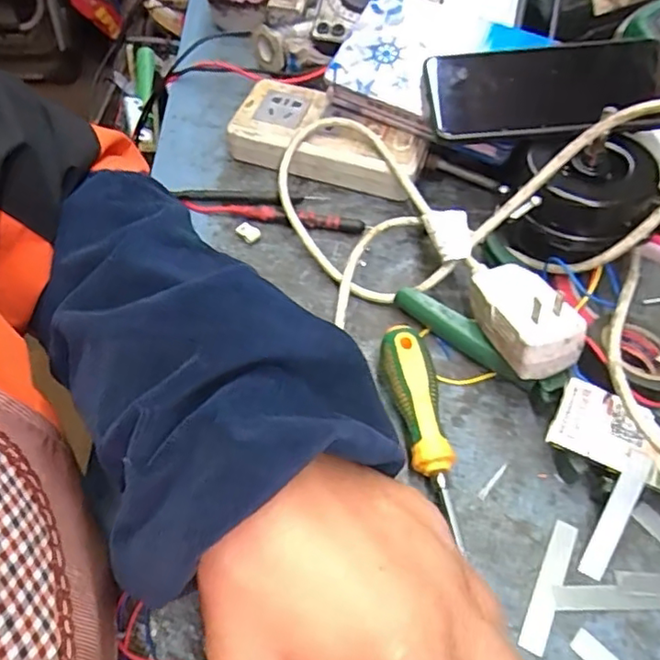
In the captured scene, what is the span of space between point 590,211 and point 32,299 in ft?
1.05

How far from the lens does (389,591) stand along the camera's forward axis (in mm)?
203

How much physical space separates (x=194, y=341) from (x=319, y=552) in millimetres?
88

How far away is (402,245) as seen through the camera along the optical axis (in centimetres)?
44.0

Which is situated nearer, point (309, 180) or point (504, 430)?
point (504, 430)

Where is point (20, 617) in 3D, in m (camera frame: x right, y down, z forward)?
(-0.100, 0.092, 0.195)

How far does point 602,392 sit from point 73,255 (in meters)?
0.28

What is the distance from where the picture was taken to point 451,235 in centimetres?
39.4

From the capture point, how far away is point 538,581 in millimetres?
318

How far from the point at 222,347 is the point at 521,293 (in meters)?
0.19

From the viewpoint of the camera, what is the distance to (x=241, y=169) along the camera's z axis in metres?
0.48

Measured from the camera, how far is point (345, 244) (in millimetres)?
443

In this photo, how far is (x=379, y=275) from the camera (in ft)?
1.41

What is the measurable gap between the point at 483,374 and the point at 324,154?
200mm

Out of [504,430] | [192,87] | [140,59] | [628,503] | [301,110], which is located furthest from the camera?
[140,59]

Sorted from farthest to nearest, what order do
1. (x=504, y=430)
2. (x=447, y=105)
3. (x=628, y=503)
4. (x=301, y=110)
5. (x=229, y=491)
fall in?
1. (x=301, y=110)
2. (x=447, y=105)
3. (x=504, y=430)
4. (x=628, y=503)
5. (x=229, y=491)

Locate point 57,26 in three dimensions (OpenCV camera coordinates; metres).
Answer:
(-0.794, -0.886, 1.709)

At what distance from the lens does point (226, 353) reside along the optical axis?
230 millimetres

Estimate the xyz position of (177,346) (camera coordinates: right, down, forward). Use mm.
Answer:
(-58, 6, 229)

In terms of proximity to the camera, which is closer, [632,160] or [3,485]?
[3,485]

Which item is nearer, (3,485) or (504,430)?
(3,485)

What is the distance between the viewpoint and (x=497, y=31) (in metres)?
0.44

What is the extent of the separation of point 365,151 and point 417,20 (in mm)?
107
